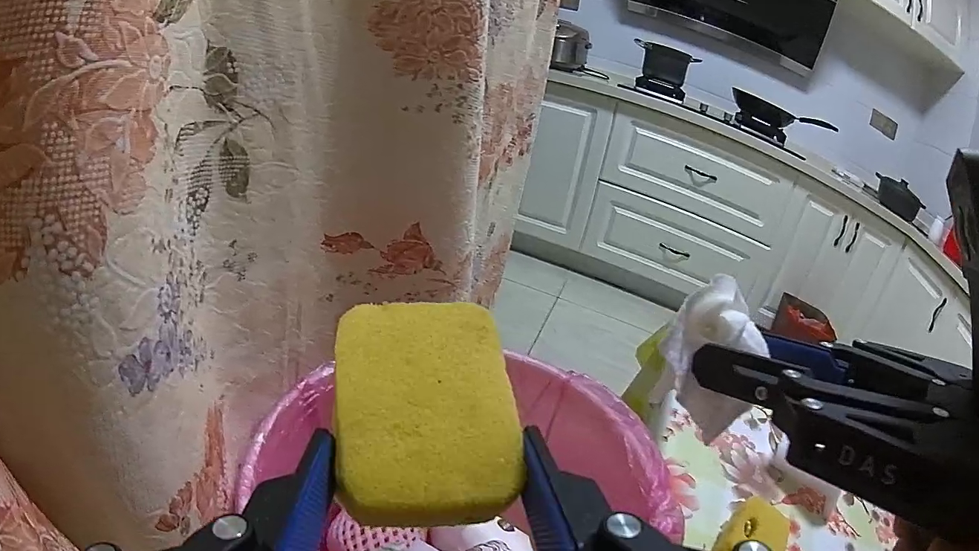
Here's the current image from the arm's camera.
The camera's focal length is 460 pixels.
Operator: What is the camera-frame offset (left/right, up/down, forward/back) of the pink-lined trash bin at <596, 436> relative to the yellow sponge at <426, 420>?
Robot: Right 113mm / down 50mm / forward 172mm
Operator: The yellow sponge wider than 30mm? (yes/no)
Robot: Yes
